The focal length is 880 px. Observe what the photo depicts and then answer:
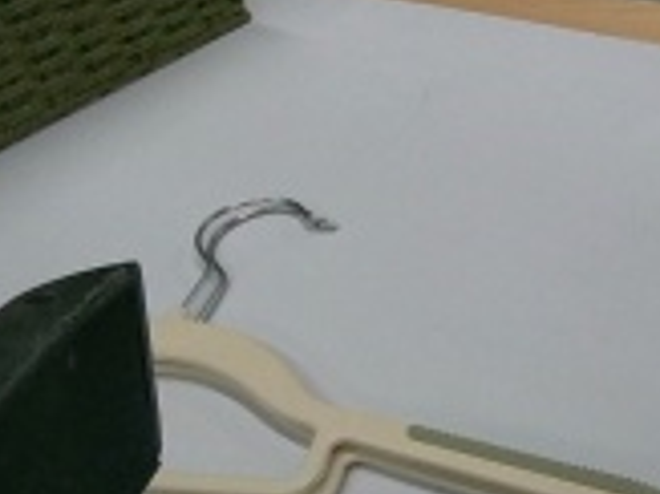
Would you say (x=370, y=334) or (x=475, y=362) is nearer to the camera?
(x=475, y=362)

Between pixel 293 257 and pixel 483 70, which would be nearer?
pixel 293 257

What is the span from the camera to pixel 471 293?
1.046 ft

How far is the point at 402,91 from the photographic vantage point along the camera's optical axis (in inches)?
18.10

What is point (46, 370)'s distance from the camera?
77 millimetres

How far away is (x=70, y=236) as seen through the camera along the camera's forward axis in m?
0.413

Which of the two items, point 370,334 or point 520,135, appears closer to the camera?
point 370,334

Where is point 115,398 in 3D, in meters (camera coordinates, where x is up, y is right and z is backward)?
(-0.014, -0.020, -0.087)

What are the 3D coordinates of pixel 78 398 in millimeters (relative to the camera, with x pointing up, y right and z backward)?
(-13, -21, -82)

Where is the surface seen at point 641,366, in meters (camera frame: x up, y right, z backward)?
(-0.039, 0.100, -0.271)

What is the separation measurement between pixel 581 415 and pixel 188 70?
0.351 metres

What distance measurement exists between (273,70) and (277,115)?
57 mm

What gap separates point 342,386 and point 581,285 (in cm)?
9.2

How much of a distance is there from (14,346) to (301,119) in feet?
1.269

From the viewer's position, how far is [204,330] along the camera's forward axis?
0.333 m

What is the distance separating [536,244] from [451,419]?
0.090 metres

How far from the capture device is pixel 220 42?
1.836 feet

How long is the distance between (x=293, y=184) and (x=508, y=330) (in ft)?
0.476

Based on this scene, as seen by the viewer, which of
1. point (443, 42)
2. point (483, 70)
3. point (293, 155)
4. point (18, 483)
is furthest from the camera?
point (443, 42)

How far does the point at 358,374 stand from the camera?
300 mm

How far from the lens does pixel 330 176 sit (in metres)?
0.409

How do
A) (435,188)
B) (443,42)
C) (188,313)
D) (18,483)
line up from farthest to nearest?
(443,42) → (435,188) → (188,313) → (18,483)

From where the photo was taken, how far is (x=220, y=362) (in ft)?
1.038
